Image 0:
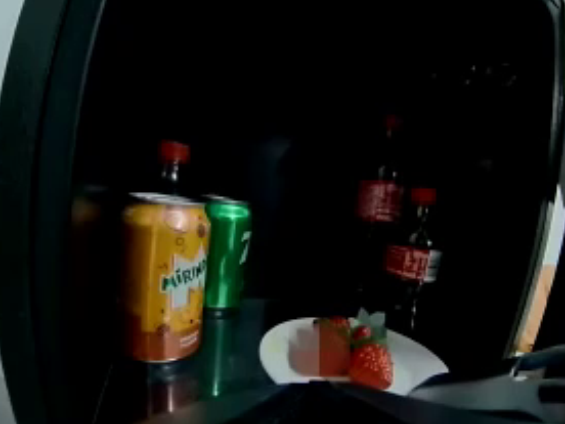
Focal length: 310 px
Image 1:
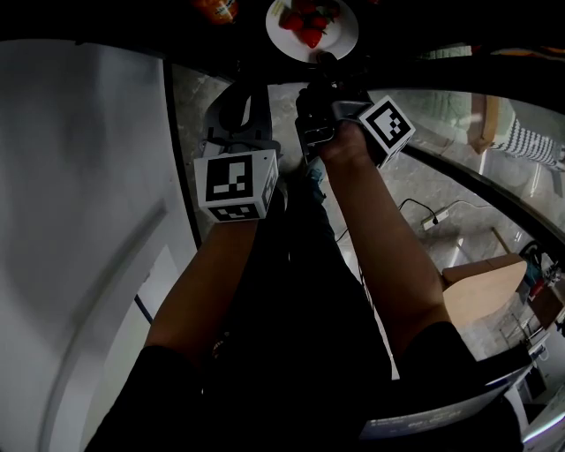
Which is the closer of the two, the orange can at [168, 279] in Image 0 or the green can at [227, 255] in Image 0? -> the orange can
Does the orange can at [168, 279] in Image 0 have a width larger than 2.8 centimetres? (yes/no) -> yes
